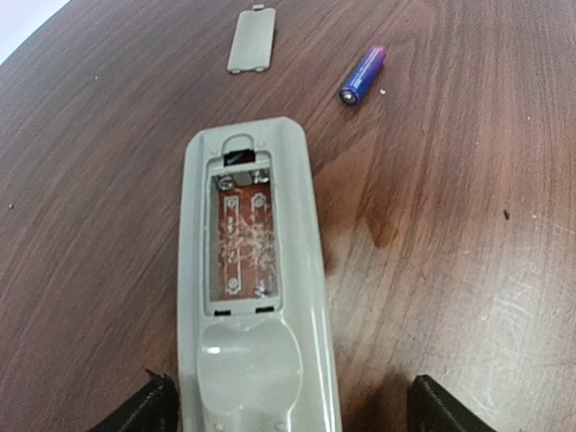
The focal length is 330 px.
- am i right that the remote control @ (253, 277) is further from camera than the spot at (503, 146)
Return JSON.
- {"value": false}
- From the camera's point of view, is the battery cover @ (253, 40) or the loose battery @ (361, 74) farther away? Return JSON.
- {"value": "battery cover"}
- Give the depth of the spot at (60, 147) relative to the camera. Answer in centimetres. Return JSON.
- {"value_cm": 16.5}
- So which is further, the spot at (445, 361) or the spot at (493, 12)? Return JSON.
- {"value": "spot at (493, 12)"}
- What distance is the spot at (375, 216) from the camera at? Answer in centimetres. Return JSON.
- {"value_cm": 12.3}
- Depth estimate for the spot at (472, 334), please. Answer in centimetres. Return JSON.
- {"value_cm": 9.8}
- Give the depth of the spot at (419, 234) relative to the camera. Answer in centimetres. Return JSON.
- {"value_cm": 11.7}
